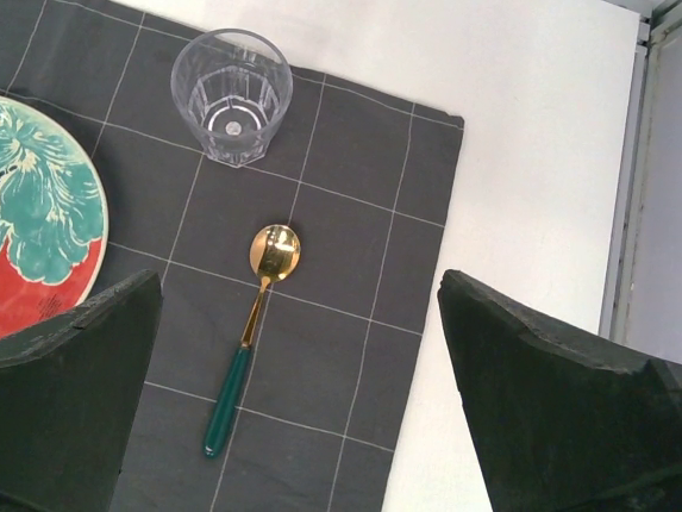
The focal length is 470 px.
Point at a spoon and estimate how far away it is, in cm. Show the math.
Location: (275, 247)
Edges: (207, 455), (284, 225)
Size in the image = sqrt((284 - 207)^2 + (455 - 225)^2) = 243 px
True size: about 18.6 cm
Depth = focal length * true size / size in the image = 470 * 18.6 / 243 = 36.0 cm
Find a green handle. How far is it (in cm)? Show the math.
Location: (220, 425)
Edges: (209, 457), (246, 348)
Size in the image = sqrt((246 - 209)^2 + (457 - 348)^2) = 115 px
True size: about 8.5 cm
Depth = focal length * true size / size in the image = 470 * 8.5 / 115 = 34.7 cm
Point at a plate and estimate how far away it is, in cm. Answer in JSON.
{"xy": [13, 208], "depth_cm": 36.3}
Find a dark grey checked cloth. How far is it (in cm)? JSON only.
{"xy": [357, 167], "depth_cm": 41.6}
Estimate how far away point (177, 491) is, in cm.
34.7
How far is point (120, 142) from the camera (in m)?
0.394
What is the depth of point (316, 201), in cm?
40.5
